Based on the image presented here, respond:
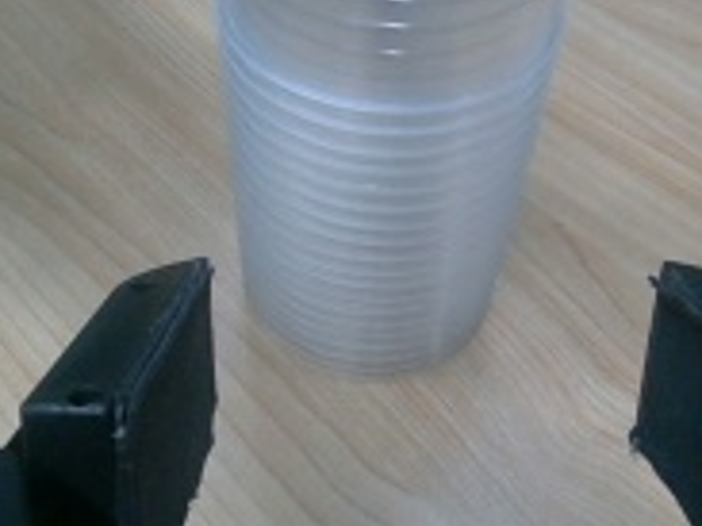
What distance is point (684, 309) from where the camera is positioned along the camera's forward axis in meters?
0.093

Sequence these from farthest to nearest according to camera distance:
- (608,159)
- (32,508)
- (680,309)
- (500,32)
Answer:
(608,159)
(500,32)
(680,309)
(32,508)

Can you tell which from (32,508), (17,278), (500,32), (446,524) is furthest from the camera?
(17,278)

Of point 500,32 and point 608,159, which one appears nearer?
point 500,32

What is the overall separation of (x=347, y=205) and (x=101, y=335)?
0.295 feet

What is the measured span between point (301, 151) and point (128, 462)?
99 mm

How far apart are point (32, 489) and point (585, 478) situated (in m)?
0.161

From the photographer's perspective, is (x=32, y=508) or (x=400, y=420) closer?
(x=32, y=508)

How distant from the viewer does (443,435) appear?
21.0 centimetres

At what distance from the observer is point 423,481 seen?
201mm

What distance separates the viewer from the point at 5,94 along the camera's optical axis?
28.5 centimetres

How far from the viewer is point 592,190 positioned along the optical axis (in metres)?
0.268

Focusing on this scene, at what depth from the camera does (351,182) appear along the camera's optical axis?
163 mm

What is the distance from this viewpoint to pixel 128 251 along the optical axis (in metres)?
0.243

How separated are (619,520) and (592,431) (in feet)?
0.078

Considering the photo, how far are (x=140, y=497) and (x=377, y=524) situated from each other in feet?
0.427

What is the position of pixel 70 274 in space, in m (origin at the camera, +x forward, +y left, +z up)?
(0.237, 0.080, -0.003)

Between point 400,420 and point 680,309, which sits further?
point 400,420

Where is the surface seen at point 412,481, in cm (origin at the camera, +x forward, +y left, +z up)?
(20.1, -1.5, -5.3)

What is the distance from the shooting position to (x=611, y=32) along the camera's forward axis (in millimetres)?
322

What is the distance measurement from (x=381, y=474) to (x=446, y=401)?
0.027 metres

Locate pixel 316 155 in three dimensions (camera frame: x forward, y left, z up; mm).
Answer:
(161, 7, 20)

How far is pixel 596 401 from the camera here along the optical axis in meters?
0.217
